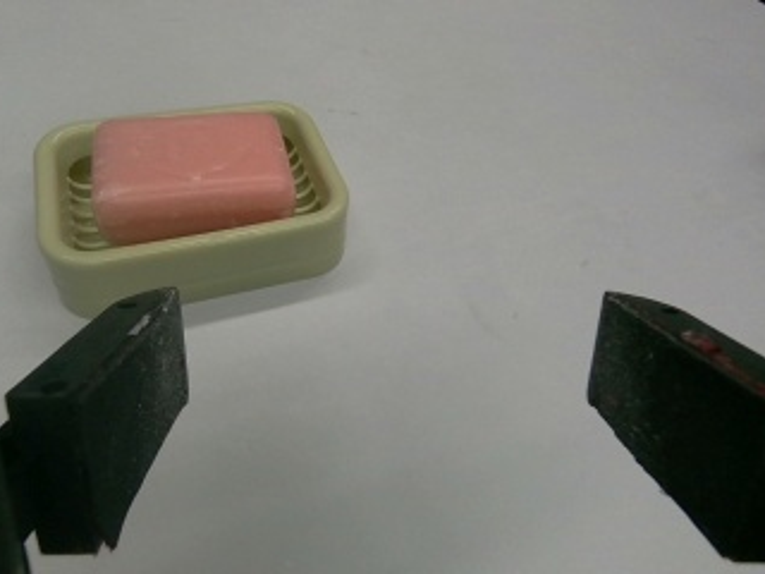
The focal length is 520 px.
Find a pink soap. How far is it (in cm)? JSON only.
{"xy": [190, 173], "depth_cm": 19.7}
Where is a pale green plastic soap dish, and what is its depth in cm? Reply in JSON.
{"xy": [216, 264], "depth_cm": 20.5}
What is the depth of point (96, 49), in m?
0.316
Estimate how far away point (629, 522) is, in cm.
18.5
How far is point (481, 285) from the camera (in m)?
0.241
